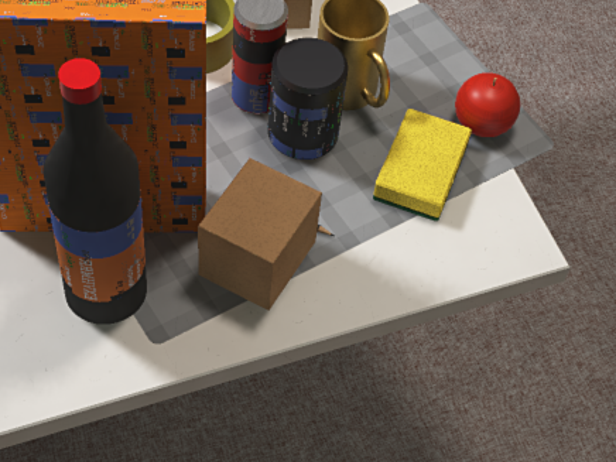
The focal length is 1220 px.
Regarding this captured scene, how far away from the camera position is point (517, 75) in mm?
2321

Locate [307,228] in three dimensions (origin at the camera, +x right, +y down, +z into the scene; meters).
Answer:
(-0.001, -0.003, 1.133)

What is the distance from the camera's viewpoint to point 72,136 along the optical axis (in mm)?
936

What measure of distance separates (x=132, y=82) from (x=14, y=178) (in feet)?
0.569

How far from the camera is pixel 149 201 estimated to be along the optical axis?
1141mm

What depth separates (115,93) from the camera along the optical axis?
1.014m

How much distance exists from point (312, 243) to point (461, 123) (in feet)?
0.710

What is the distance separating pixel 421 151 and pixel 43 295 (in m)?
0.398

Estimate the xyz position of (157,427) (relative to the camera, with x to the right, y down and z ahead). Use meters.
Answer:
(-0.228, 0.298, 1.857)

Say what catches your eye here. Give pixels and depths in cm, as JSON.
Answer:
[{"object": "can", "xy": [256, 48], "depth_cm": 119.0}, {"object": "sponge", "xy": [421, 164], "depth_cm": 121.8}, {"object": "bottle", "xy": [95, 205], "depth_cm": 97.0}]

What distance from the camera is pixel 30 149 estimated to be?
3.511 feet

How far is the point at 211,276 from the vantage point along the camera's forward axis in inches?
45.23

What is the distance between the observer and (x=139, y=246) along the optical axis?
3.483 feet

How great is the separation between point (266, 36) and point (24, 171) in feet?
0.870

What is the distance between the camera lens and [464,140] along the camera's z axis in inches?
48.80
